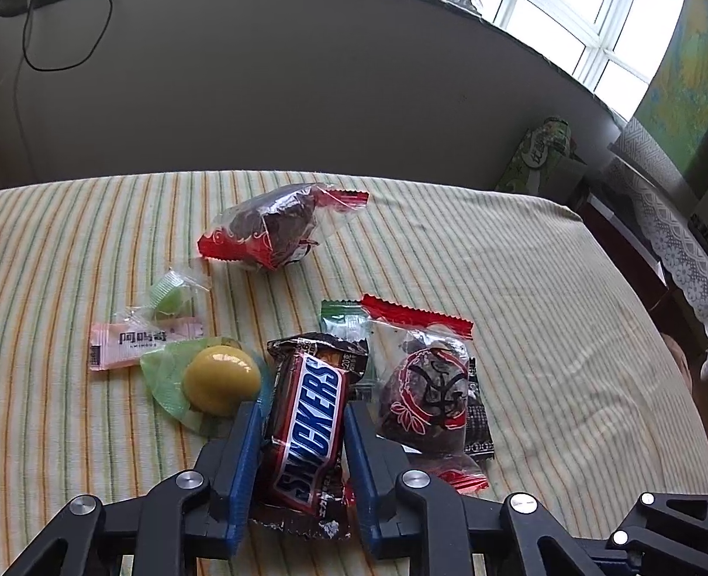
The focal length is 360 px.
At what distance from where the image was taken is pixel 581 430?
0.17m

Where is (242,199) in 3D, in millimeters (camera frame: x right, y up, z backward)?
(-67, 55, -208)

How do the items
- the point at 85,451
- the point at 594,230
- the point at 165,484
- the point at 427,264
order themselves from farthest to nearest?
the point at 594,230
the point at 427,264
the point at 85,451
the point at 165,484

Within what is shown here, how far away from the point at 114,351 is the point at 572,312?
30.0 centimetres

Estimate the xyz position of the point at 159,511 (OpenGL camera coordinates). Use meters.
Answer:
(-0.040, -0.047, -0.057)

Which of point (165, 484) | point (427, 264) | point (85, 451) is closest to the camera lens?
point (165, 484)

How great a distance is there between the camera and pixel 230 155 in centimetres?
58.8

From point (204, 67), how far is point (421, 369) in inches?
22.00

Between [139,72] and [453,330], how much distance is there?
0.57m

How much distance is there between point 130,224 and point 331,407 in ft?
0.48

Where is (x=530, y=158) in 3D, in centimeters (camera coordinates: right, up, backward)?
(43.7, 31.8, -76.3)

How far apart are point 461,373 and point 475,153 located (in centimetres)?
77.2

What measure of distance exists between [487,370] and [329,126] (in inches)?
22.22

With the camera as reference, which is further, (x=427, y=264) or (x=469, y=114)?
(x=469, y=114)

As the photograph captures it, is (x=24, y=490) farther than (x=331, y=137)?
No

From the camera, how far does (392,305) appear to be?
0.15m

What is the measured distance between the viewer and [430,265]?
221mm

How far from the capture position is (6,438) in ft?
0.26

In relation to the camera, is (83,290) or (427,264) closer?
(83,290)

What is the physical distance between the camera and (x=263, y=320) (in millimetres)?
156

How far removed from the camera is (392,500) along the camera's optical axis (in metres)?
0.07

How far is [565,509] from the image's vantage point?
0.13 metres

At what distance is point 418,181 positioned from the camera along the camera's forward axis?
786 millimetres
